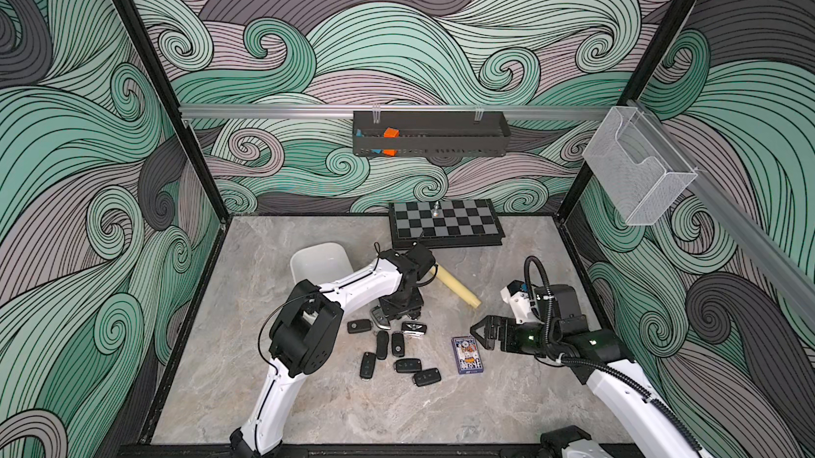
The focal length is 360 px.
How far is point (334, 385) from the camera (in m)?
0.866
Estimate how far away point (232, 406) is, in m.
0.835
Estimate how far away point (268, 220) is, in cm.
122.7
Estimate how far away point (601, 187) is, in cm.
89.7
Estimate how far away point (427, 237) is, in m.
1.118
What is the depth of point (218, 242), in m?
1.227
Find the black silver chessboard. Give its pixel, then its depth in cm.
(424, 224), 116.3 cm
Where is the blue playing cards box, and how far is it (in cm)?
(465, 348), 90.3 cm
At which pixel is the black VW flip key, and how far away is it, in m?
(399, 342), 0.925 m
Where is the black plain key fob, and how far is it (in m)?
(382, 336), 0.936 m
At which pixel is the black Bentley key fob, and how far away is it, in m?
(408, 327), 0.952 m
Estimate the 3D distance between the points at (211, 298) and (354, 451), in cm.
57.6
